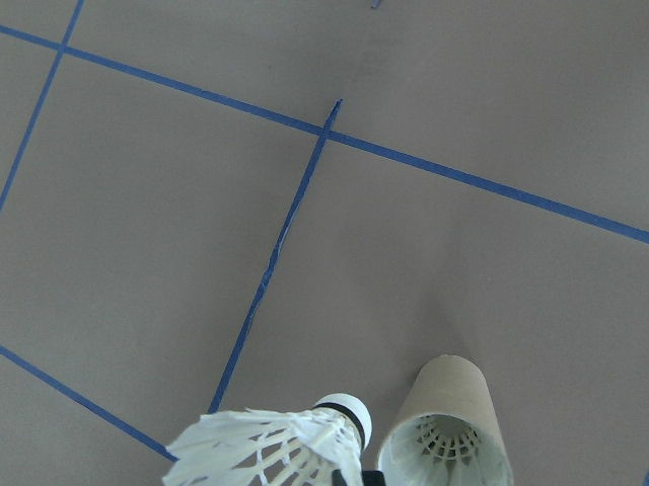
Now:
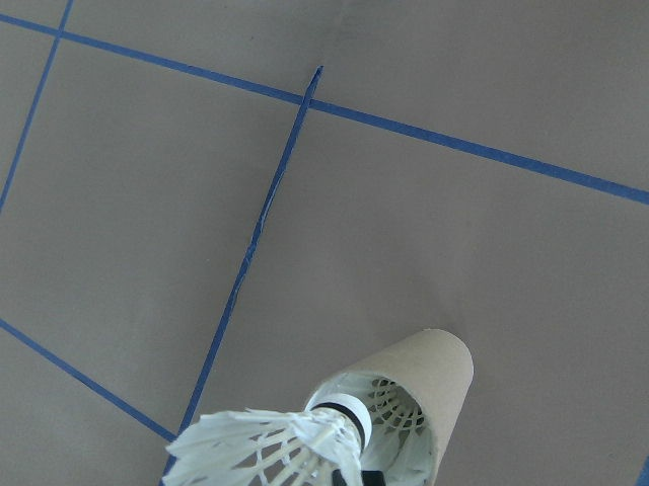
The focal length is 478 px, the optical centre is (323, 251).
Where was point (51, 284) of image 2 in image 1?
[50, 304]
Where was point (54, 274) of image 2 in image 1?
[54, 295]
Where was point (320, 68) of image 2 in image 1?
[340, 101]
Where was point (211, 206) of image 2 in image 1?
[226, 230]
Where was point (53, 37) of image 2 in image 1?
[55, 52]
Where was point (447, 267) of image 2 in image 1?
[463, 297]
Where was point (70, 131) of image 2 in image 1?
[73, 148]
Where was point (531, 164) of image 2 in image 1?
[543, 202]
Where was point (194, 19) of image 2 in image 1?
[209, 45]
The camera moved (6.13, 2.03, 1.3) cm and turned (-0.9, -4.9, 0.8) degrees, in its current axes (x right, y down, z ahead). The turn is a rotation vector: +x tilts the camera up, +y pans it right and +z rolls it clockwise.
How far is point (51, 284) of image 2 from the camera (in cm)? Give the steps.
In image 1: (50, 304)
Lens distortion: small
Corrected for the turn = (50, 304) rotated by (0.9, 4.9, -0.8) degrees = (103, 298)
Shift in x = 103 − 51 = 52 px
Pixels from centre = 103 − 323 = -220 px
Depth = (focal length × move right − pixels from centre × move ahead) ÷ shift = (478 × 6.13 − (-220) × 1.3) ÷ 52 = (2930.14 − (-286)) ÷ 52 = 3216.14 ÷ 52 = 61.8 cm
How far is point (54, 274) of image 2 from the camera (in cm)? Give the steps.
In image 1: (54, 295)
Lens distortion: small
Corrected for the turn = (54, 295) rotated by (0.9, 4.9, -0.8) degrees = (106, 289)
Shift in x = 106 − 54 = 52 px
Pixels from centre = 106 − 323 = -217 px
Depth = (focal length × move right − pixels from centre × move ahead) ÷ shift = (478 × 6.13 − (-217) × 1.3) ÷ 52 = (2930.14 − (-282.1)) ÷ 52 = 3212.24 ÷ 52 = 61.8 cm
